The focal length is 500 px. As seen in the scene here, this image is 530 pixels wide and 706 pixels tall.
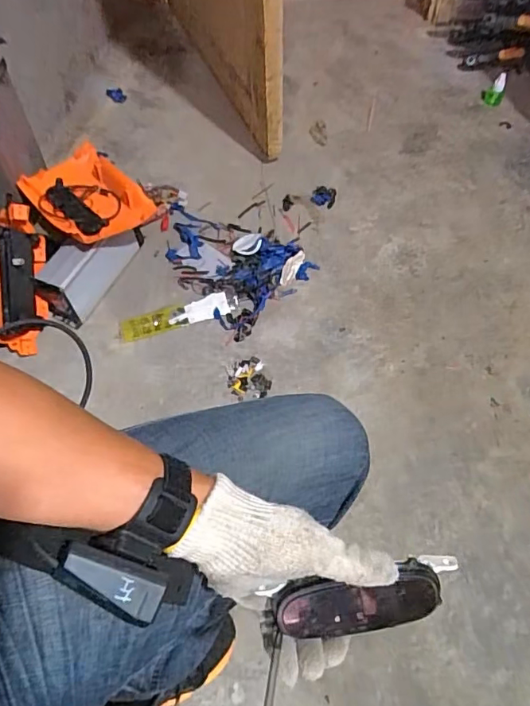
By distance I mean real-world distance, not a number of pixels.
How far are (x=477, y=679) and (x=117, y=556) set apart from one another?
2.063 feet

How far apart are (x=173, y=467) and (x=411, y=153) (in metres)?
1.244

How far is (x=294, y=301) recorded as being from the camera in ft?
3.439

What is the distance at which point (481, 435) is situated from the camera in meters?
0.871

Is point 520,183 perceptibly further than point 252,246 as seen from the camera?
Yes

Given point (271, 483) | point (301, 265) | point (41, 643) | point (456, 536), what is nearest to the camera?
point (41, 643)

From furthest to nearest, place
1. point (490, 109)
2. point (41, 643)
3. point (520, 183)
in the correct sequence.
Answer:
point (490, 109)
point (520, 183)
point (41, 643)

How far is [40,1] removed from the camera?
48.77 inches

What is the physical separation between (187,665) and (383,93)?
5.278 ft

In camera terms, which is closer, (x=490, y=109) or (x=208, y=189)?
(x=208, y=189)

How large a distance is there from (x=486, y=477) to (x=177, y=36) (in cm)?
177.7

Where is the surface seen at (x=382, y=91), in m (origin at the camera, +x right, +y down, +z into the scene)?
(0.375, -0.835, 1.571)

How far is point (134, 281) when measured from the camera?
107.2 centimetres

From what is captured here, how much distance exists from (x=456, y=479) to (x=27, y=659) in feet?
2.299

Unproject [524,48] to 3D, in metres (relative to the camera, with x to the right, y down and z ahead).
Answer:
(0.798, -0.940, 1.501)

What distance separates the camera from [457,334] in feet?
3.238

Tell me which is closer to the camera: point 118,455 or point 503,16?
point 118,455

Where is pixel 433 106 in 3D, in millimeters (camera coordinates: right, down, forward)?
(506, -742, 1476)

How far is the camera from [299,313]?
1.029 meters

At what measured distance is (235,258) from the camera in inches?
43.34

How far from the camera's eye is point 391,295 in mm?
1059

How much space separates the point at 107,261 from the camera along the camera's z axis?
1019mm

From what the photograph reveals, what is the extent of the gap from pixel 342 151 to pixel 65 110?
2.555 feet
